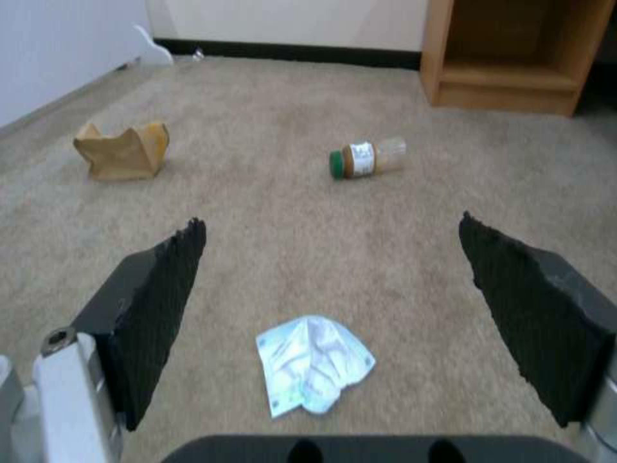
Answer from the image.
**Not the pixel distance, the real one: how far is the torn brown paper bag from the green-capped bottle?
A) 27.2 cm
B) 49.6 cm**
B

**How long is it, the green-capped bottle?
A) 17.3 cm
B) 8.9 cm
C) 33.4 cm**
A

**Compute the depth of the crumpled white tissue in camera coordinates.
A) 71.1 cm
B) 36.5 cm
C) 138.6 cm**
B

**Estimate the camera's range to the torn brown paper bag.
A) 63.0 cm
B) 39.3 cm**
A

